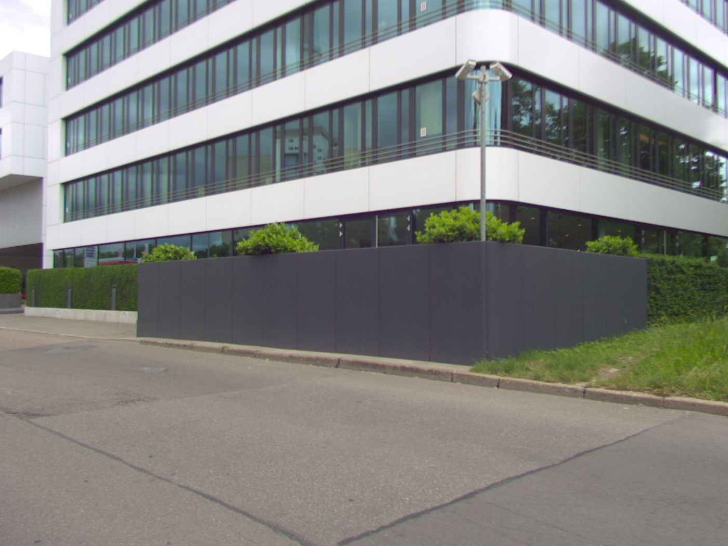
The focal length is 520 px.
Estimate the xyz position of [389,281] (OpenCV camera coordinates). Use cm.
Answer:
(43, 15, 874)

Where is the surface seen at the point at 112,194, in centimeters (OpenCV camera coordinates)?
(-1248, -378, 2573)

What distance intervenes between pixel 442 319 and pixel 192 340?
6685 mm

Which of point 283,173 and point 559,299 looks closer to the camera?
point 559,299

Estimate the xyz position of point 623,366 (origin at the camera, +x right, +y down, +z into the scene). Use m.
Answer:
(3.39, 1.19, 6.81)

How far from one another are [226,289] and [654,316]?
961 centimetres

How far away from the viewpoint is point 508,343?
26.1 ft

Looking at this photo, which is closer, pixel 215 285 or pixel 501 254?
pixel 501 254

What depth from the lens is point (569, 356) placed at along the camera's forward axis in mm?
8249

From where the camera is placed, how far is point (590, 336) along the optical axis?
9.61 meters

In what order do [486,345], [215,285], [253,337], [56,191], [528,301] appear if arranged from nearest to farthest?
[486,345], [528,301], [253,337], [215,285], [56,191]

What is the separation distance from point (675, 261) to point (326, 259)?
8.95 m

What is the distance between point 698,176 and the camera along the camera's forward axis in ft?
93.1

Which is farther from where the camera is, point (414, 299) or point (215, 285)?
point (215, 285)

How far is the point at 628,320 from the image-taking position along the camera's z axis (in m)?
10.7

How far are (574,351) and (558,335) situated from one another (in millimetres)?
400

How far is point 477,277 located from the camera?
7777 millimetres

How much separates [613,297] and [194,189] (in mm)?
16921

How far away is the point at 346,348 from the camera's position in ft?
30.6

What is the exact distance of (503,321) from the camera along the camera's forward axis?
25.9ft

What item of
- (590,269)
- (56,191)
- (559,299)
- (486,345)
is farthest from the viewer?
(56,191)

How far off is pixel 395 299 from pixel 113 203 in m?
21.7

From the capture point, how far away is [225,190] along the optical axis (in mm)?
19998
